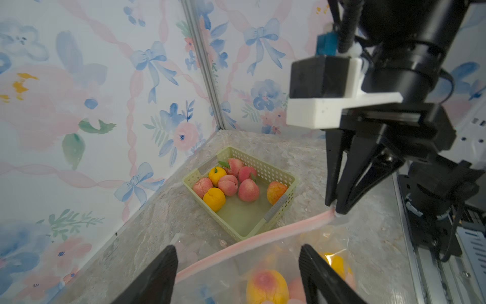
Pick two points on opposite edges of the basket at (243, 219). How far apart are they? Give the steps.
True size: about 21.6 cm
Edges: (212, 217), (267, 163)
Size in the image = sqrt((267 - 212)^2 + (217 - 163)^2) = 77 px
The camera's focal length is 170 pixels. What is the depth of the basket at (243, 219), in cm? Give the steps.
Distance from the camera = focal length * true size / size in the image = 170 * 21.6 / 77 = 47.7 cm
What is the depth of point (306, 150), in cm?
64.2
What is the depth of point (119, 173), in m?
0.543
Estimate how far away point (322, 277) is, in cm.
7.0
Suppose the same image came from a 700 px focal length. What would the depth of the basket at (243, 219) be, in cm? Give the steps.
Distance from the camera = focal length * true size / size in the image = 700 * 21.6 / 77 = 196.4 cm
